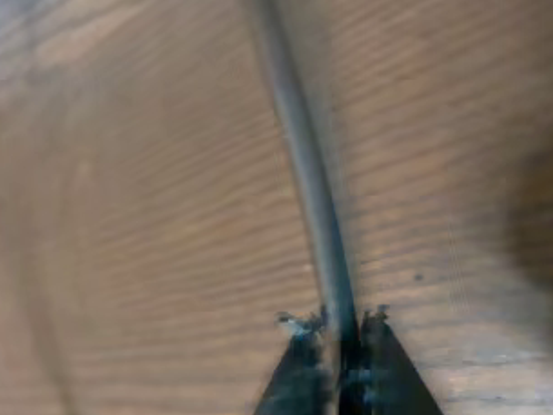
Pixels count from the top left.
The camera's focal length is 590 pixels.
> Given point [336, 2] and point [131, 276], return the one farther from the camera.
My answer is point [131, 276].
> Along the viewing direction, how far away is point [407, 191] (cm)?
Its depth is about 15 cm.
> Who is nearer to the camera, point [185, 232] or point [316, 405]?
Point [316, 405] is in front.
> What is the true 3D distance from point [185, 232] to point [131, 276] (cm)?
Looks like 3 cm.
